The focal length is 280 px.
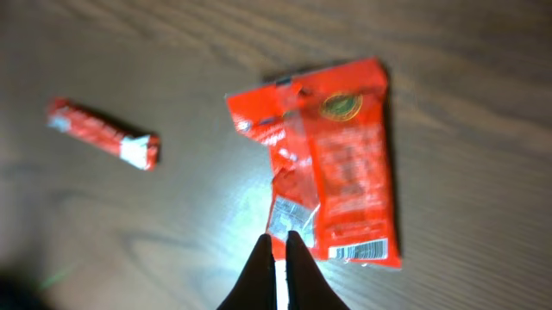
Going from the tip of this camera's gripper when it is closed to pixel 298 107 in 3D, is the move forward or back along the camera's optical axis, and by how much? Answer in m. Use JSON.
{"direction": "forward", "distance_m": 0.109}

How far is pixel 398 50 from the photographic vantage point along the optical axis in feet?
0.669

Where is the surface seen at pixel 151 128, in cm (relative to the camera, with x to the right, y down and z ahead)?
(-12.3, -2.5, 28.1)

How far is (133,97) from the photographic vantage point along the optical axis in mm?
282

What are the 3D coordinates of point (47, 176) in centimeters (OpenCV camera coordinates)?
(-27.6, 2.8, 33.9)

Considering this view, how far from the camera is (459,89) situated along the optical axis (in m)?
0.196

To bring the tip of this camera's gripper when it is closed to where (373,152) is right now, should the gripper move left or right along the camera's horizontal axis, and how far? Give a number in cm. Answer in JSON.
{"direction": "right", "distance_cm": 7.1}

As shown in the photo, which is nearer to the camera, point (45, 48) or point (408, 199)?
point (408, 199)

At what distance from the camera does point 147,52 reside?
269 millimetres

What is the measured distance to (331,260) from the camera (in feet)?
0.798

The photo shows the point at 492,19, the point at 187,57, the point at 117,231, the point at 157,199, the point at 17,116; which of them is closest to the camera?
the point at 492,19

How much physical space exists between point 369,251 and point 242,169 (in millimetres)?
125

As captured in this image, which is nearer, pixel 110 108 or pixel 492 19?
pixel 492 19

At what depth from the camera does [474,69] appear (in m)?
0.191

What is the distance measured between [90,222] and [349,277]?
0.297 m

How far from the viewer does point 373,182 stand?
199 mm

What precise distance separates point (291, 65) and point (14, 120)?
0.354 meters

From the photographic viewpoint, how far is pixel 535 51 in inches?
7.09

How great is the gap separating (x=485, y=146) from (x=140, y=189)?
312 mm

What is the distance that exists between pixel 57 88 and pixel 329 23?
0.304m

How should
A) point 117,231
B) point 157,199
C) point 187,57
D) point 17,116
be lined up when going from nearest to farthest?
point 187,57
point 157,199
point 117,231
point 17,116

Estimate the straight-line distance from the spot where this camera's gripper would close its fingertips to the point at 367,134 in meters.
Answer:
0.129

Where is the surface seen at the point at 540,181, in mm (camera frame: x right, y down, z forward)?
(182, 19, 189)

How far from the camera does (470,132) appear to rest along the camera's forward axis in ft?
0.648

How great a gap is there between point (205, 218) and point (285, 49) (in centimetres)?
17.5

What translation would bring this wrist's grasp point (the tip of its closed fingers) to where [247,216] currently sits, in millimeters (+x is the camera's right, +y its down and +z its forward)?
(-24, 24, 168)

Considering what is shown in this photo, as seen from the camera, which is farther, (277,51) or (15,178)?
(15,178)
